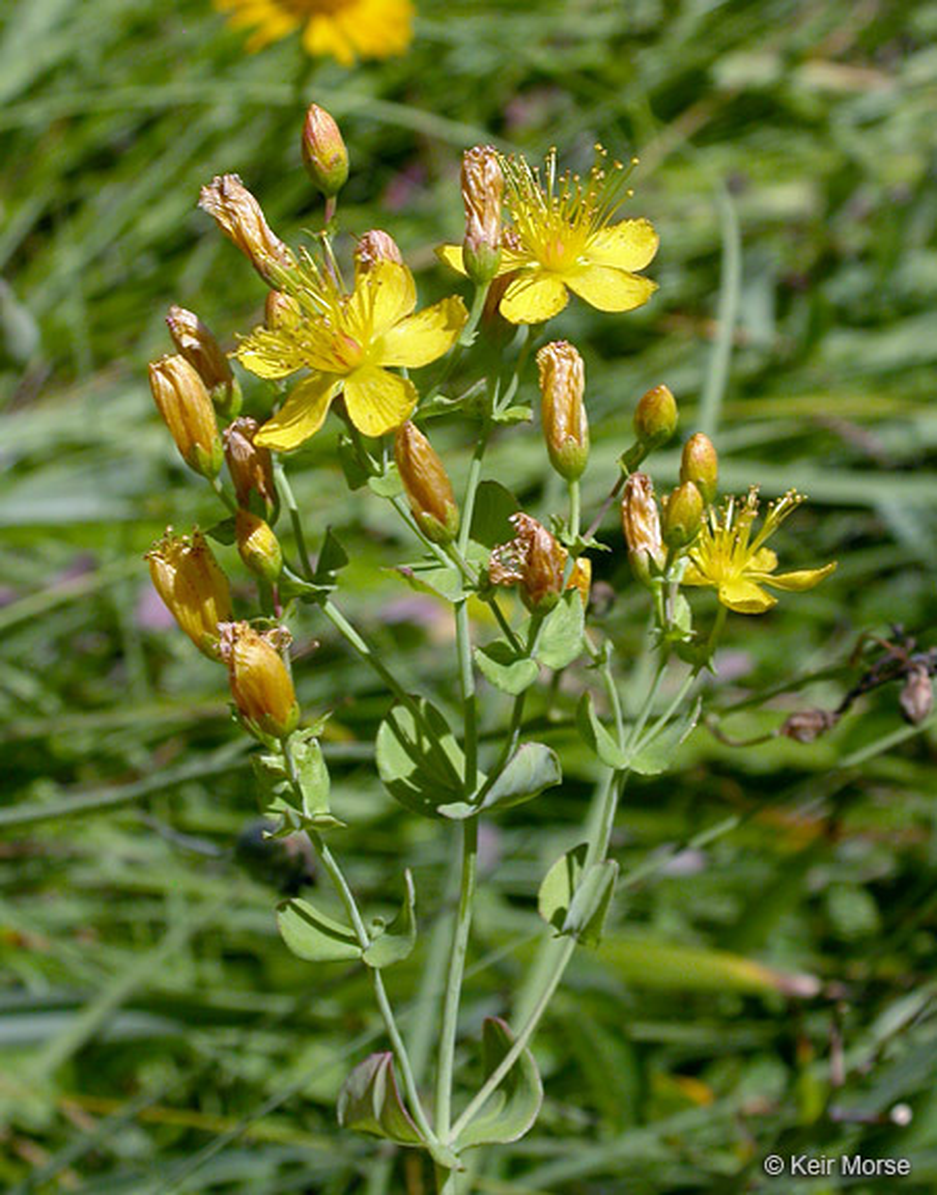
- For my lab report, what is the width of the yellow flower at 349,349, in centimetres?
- 2.3 centimeters
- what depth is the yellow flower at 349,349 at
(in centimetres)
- 17.6 centimeters
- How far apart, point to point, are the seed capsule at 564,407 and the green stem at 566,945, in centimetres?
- 4.9 centimeters
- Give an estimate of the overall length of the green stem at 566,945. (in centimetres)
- 4.8 centimeters
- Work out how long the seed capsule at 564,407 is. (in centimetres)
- 1.3 centimeters
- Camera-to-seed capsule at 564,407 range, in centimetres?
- 17.7 centimeters
